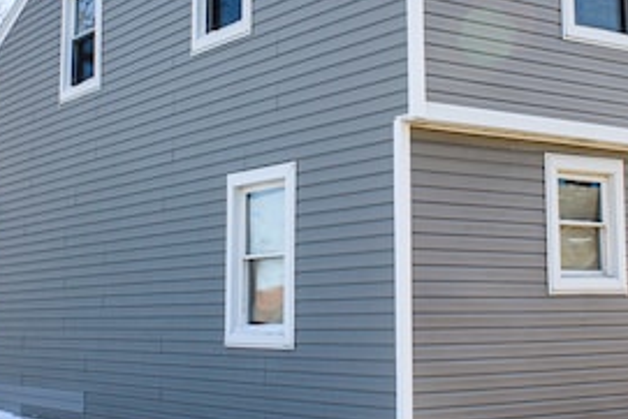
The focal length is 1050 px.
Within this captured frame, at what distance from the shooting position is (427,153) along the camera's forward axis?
8999mm

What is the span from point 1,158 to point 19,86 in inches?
45.7

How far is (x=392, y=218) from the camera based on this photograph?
8769 mm

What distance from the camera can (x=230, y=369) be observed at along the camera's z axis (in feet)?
34.5

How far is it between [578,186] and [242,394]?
3.89 meters

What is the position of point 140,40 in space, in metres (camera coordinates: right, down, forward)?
(-2.09, -2.04, 12.66)

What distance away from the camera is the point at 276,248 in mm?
10328

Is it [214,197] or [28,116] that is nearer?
[214,197]

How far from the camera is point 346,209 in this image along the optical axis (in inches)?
366

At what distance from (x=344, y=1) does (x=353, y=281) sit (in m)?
2.57

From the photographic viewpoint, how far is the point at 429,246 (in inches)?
351

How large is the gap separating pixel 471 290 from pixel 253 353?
2.32 m

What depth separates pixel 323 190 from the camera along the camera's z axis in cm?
961

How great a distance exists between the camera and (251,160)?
10.5 metres

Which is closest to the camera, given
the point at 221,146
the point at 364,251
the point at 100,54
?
the point at 364,251

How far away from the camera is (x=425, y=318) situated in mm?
8786

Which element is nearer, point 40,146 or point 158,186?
point 158,186

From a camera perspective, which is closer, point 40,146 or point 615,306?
point 615,306

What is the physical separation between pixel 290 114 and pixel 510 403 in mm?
3383

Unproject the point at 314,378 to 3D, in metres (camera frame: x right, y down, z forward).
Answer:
(0.00, 1.53, 9.49)

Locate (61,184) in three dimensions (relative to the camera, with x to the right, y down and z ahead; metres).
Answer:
(-3.37, -0.34, 14.10)

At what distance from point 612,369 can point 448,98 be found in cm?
329

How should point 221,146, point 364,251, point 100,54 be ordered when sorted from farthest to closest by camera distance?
point 100,54, point 221,146, point 364,251
